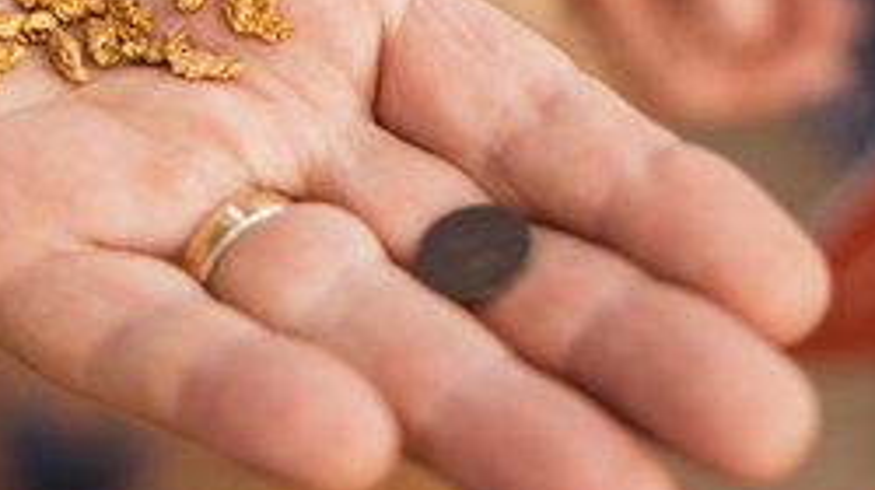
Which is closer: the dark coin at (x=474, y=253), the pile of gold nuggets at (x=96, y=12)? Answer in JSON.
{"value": "dark coin"}

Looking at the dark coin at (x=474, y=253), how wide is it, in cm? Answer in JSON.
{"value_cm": 1.6}

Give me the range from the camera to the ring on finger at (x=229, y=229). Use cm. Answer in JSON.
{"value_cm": 31.5}

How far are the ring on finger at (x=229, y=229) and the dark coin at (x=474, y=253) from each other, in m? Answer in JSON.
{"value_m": 0.034}

